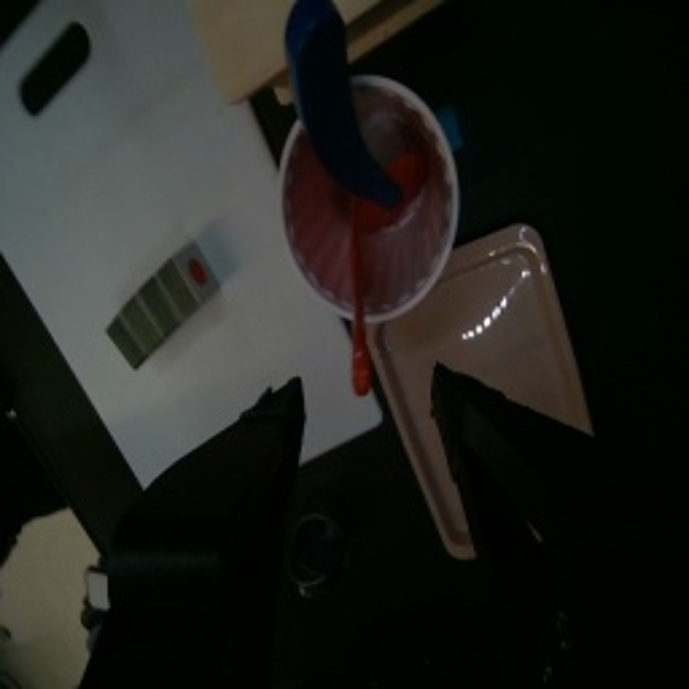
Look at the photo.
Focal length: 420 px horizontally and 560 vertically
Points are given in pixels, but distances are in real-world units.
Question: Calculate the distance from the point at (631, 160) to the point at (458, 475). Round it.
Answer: ~0.27 metres

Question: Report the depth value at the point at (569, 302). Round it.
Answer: ~0.33 metres

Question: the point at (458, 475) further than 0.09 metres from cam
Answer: yes

